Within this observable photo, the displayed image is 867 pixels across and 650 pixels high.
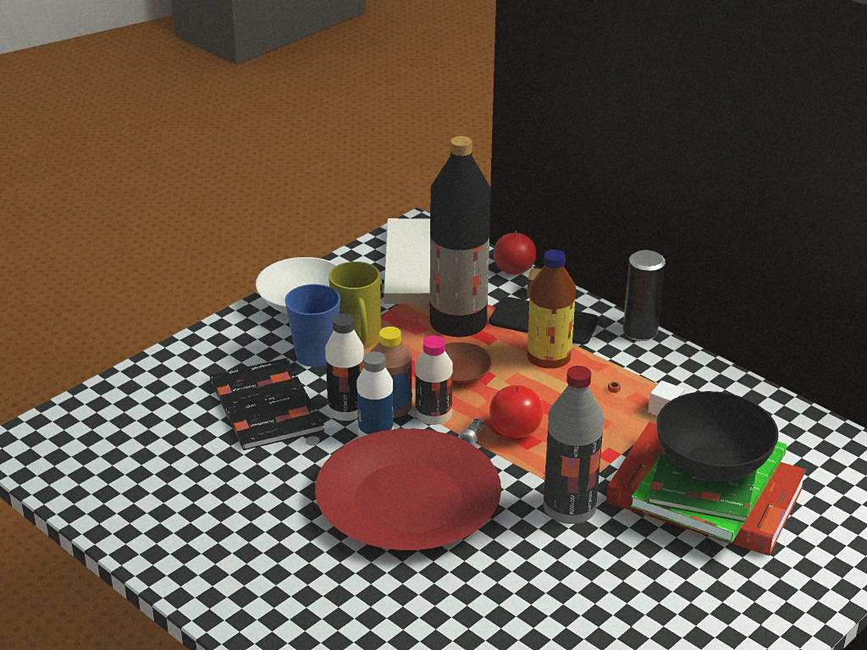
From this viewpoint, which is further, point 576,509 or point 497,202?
point 497,202

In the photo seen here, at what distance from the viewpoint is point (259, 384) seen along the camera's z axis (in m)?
2.275

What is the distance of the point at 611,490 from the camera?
2069 mm

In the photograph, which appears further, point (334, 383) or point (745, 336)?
point (745, 336)

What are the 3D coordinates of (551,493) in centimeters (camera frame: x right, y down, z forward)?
(15.2, 21.8, 203.7)

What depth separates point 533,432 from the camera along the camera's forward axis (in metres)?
2.183

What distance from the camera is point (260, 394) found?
2.255m

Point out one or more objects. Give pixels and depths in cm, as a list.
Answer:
- bottle [459, 244]: 230.0 cm
- plate [408, 489]: 209.8 cm

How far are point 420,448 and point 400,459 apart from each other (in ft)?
0.104

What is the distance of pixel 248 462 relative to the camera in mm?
2148

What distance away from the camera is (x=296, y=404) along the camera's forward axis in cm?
223.6

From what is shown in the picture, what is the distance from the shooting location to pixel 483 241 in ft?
7.596

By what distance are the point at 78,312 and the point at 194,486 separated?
1781 mm

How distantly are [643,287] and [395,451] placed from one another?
0.462m

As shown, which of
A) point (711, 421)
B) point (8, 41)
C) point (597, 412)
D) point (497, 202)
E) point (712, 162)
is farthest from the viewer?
point (8, 41)

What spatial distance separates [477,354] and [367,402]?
10.00 inches

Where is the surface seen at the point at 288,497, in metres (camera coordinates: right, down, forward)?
(-0.192, 0.228, 2.090)

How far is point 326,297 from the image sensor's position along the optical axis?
2.330 m
